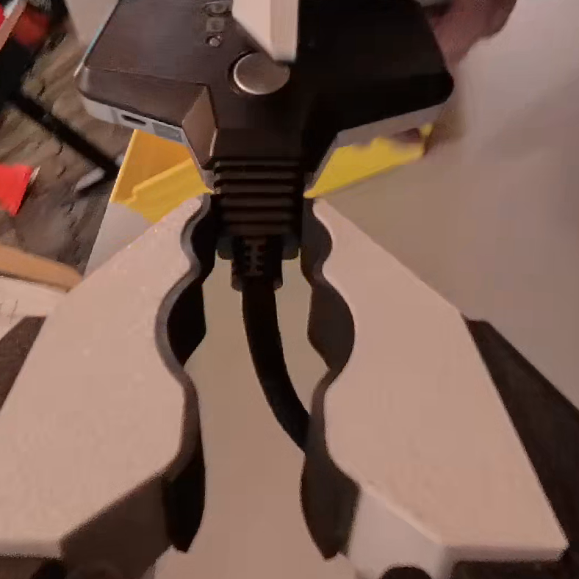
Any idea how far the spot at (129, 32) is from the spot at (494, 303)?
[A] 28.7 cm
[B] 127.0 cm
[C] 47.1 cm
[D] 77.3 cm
A
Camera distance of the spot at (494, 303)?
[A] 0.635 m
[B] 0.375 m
B
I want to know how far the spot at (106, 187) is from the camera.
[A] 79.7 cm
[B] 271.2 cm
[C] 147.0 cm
B
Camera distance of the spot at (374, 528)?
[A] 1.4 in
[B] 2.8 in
B
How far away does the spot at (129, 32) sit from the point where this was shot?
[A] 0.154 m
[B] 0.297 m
A
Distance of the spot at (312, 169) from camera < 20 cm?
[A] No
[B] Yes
B
